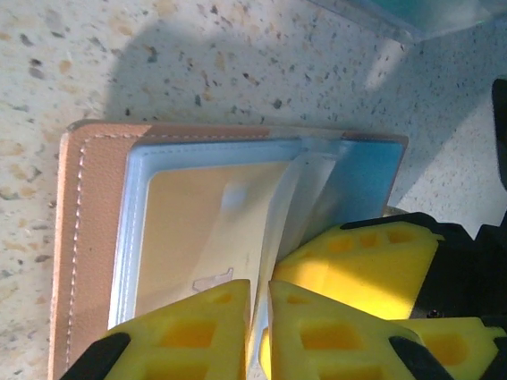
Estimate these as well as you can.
* **fingertip-to-card holder near column 88, row 225 lateral offset:** left 40 mm
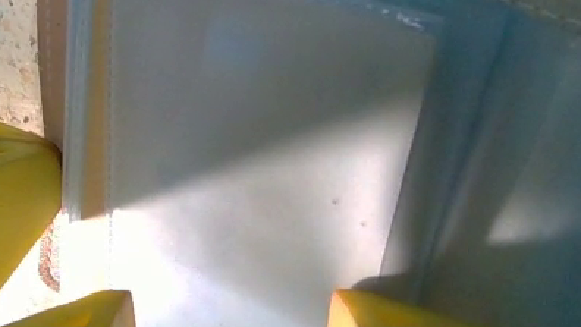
* **fingertip-to-pale top pocket near column 251, row 144 lateral offset:** right 3 mm
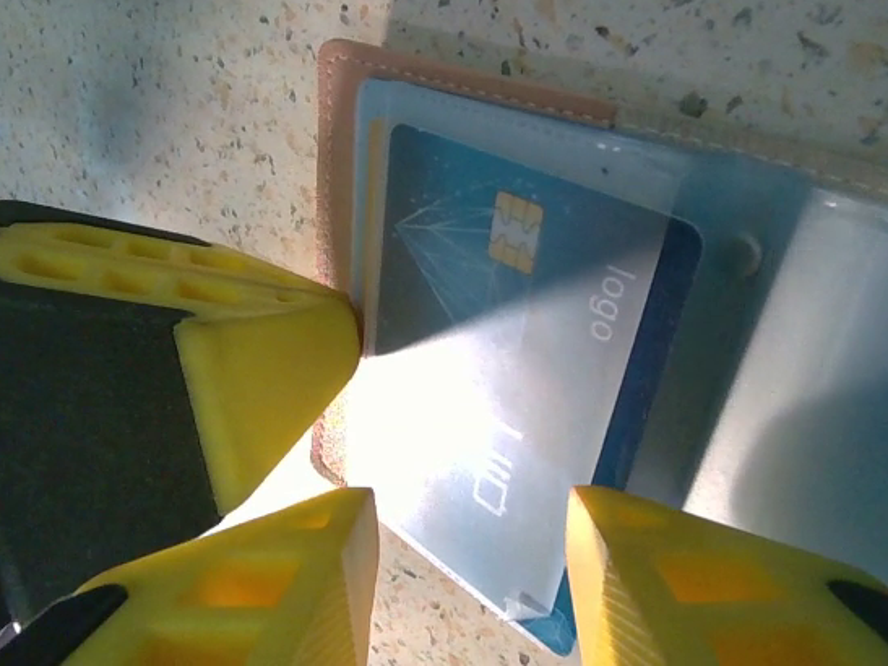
* **fingertip-to-blue credit card near column 523, row 340 lateral offset:** right 9 mm
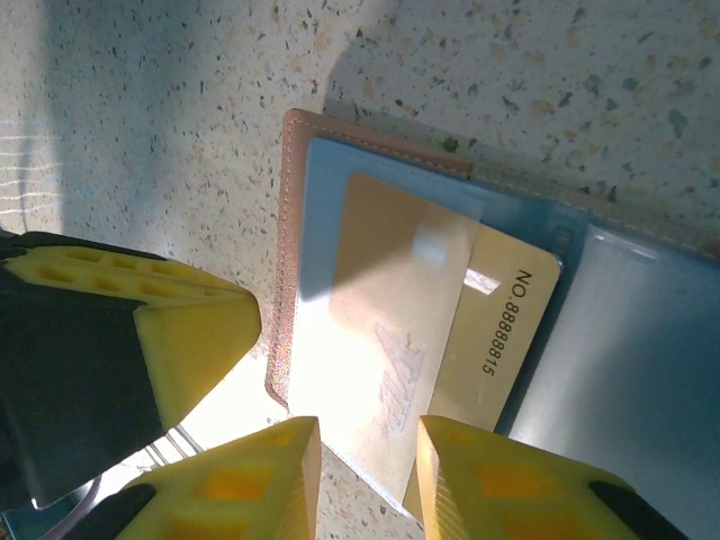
* **fingertip-to-gold credit card near column 506, row 326 lateral offset:** right 28 mm
